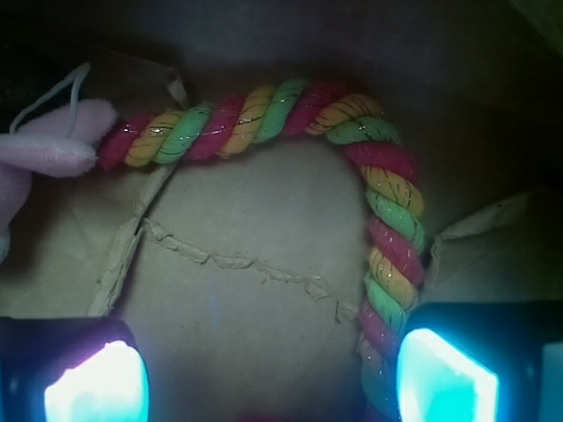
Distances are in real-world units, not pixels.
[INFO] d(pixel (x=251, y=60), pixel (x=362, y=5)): 4.3 centimeters
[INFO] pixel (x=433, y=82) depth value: 12.3 centimeters
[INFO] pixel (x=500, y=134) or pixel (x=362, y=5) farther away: pixel (x=500, y=134)
